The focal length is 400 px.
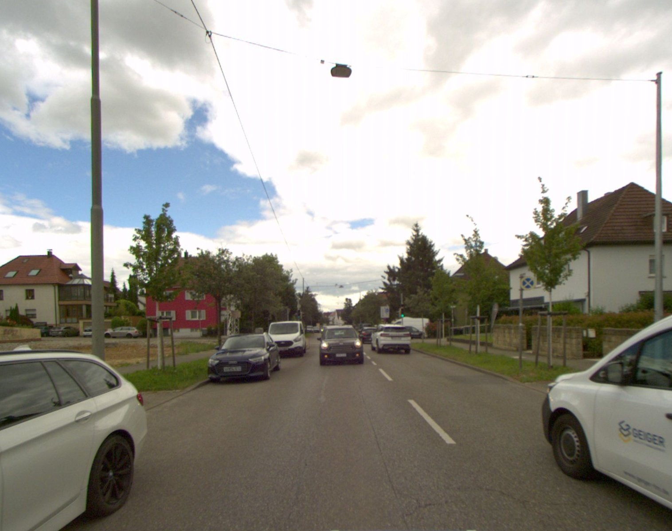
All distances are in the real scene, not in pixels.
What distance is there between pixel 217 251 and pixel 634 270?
86.9 ft

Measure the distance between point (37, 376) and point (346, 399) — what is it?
6537 millimetres

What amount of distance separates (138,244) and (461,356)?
45.0 feet

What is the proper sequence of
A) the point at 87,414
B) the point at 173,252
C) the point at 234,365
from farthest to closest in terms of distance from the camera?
the point at 173,252
the point at 234,365
the point at 87,414

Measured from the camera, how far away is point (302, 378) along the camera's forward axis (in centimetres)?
1263

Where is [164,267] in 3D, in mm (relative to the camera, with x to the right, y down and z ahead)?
(-5244, 99, 12468)

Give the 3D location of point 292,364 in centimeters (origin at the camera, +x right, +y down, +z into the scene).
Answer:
(-198, 450, 1783)

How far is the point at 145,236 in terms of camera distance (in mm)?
12241

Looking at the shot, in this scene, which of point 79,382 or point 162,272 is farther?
point 162,272

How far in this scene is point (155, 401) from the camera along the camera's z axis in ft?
30.2

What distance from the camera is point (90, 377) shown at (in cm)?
373

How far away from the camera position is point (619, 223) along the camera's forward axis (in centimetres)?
2829

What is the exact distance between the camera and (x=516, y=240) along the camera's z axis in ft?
41.7

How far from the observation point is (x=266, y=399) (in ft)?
30.0

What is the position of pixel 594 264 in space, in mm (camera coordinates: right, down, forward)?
(17109, 58, 27146)

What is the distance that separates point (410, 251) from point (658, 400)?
55455mm

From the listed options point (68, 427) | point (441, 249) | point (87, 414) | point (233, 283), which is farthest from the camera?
point (441, 249)

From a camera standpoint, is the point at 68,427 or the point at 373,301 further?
the point at 373,301

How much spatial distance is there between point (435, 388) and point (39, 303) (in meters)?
65.5

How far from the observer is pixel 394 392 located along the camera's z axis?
370 inches

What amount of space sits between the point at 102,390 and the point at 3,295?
71.2 metres

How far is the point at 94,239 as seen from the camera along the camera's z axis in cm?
1019

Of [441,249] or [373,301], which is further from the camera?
[373,301]
